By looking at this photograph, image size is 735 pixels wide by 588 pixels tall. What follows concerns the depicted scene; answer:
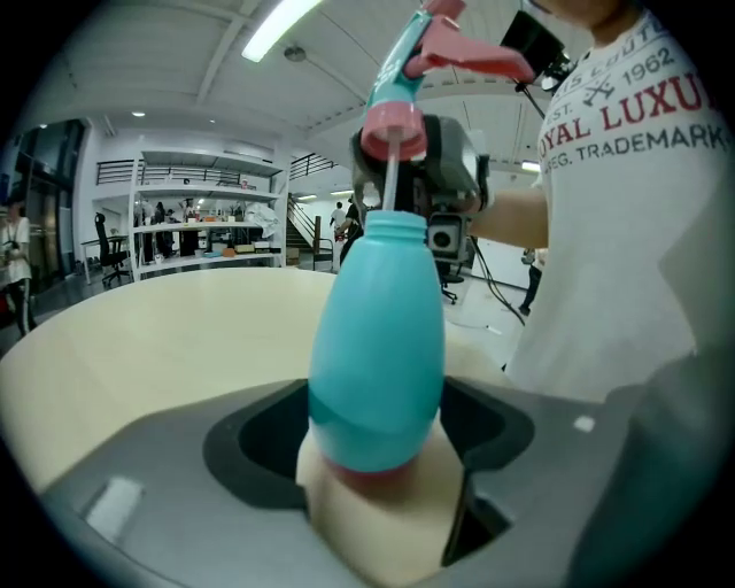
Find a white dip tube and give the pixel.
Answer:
[389,183]

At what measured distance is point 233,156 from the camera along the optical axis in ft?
4.74

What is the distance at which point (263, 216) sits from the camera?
2.08 meters

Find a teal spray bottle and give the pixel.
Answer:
(380, 346)

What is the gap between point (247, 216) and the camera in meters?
2.03
